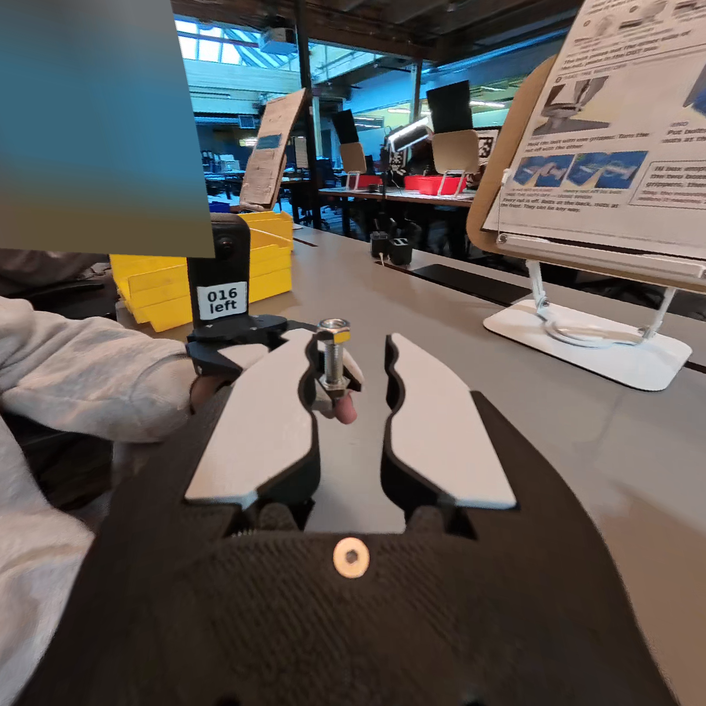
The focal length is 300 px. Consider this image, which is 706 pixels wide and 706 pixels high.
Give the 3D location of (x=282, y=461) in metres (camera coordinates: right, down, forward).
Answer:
(-0.017, 0.026, 0.071)

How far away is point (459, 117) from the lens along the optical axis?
168.4 cm

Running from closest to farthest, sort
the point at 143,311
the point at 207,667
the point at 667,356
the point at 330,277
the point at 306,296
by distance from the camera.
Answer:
the point at 207,667 → the point at 667,356 → the point at 143,311 → the point at 306,296 → the point at 330,277

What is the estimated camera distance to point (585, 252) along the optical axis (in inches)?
12.51

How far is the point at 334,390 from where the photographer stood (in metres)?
0.156

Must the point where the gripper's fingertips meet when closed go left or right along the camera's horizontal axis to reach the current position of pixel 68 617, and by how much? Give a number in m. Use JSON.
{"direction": "left", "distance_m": 0.044}

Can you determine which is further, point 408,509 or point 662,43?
point 662,43

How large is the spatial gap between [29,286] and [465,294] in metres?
1.090

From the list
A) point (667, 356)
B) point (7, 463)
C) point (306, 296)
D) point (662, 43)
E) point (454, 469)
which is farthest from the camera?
point (306, 296)

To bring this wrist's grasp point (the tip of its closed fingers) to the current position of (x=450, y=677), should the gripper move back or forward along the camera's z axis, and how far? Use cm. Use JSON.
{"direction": "back", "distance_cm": 10.7}

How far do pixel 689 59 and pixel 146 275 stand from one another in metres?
0.664

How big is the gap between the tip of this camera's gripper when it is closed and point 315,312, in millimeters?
408

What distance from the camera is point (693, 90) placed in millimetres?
273

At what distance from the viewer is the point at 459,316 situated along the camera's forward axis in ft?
1.671

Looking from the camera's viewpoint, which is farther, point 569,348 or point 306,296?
point 306,296

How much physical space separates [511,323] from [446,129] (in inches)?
73.64

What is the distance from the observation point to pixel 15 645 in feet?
0.562

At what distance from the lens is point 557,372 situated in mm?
372

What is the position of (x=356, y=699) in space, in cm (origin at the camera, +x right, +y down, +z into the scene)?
(0.0, 4.3, 3.7)

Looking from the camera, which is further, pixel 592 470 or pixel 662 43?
pixel 662 43

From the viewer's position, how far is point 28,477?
0.866ft

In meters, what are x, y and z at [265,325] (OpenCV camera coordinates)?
(-0.068, -0.021, 0.232)

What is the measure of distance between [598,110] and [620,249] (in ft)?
0.522

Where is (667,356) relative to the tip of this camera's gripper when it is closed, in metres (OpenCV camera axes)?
(0.410, 0.012, 0.240)

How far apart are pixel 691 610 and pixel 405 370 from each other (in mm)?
247

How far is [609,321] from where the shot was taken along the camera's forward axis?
469 millimetres

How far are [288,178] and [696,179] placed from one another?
4.620 metres
